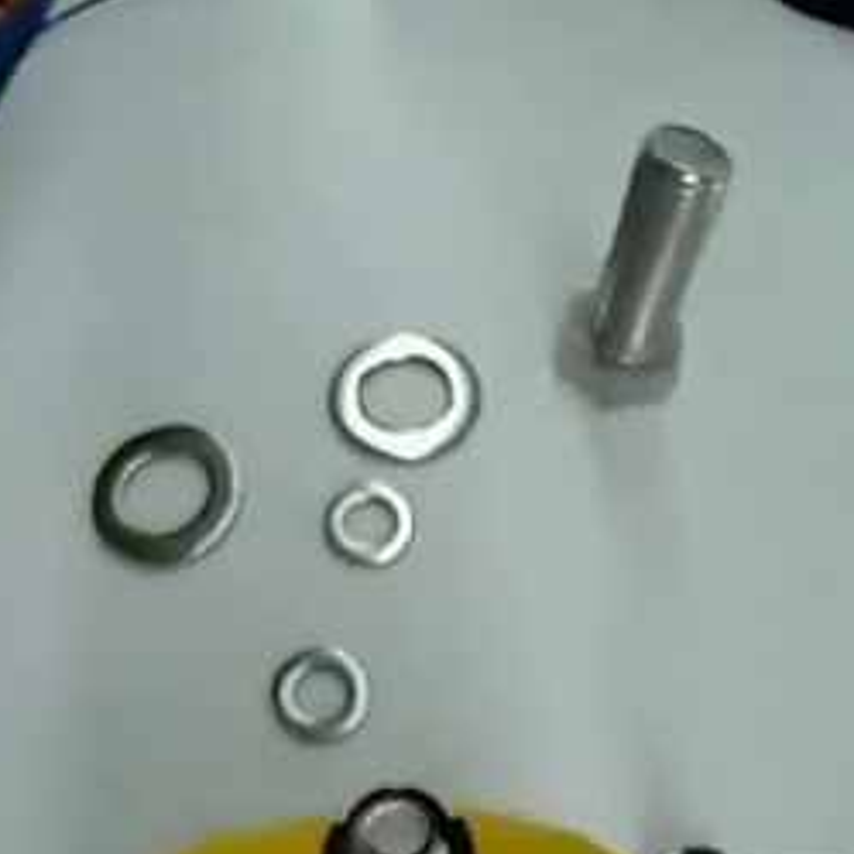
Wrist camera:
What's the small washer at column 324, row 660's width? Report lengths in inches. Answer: about 0.7 inches
